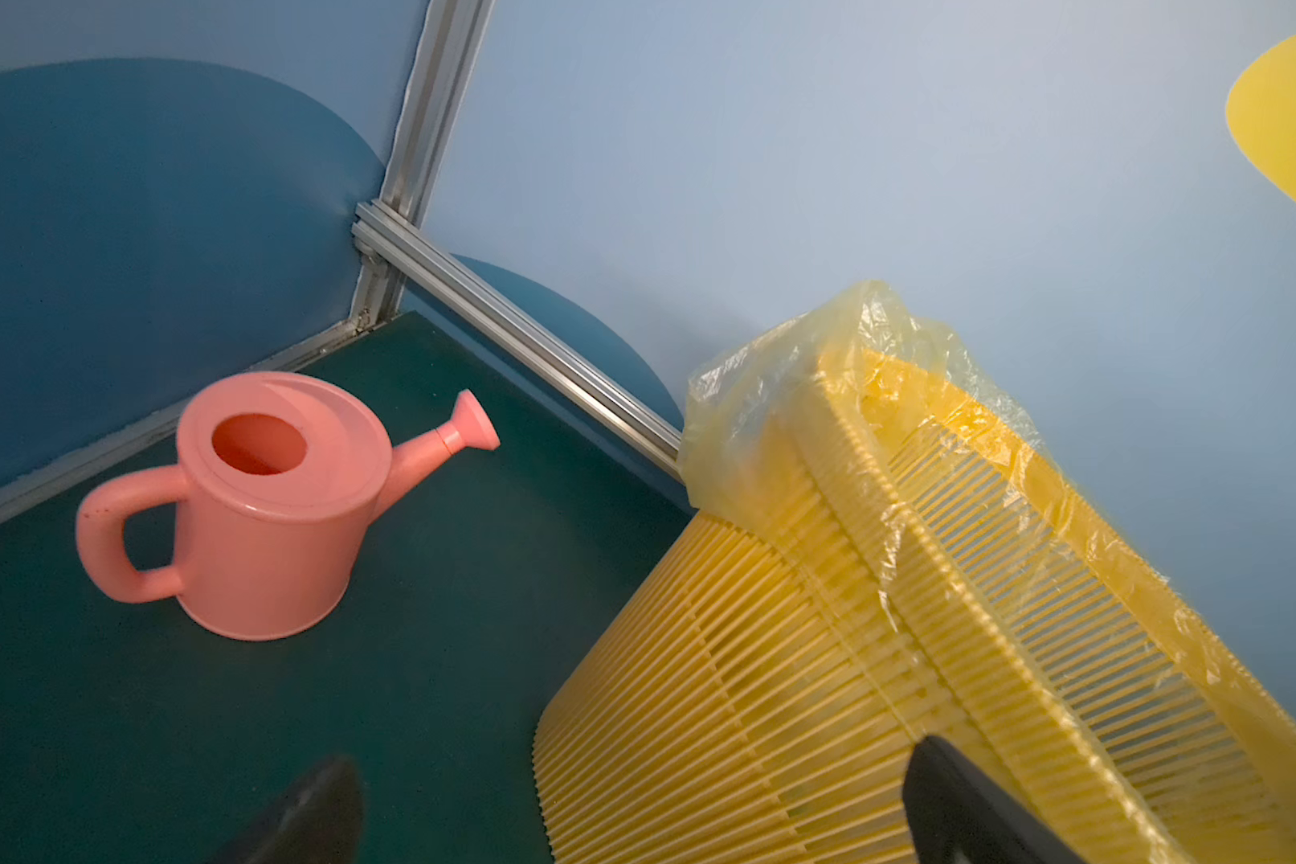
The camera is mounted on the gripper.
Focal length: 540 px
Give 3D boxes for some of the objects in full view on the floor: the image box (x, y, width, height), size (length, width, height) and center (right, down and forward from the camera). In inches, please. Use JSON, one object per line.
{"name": "pink watering can", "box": [76, 372, 423, 269], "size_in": [7.3, 3.4, 4.6], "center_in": [-7.7, 1.9, 12.0]}

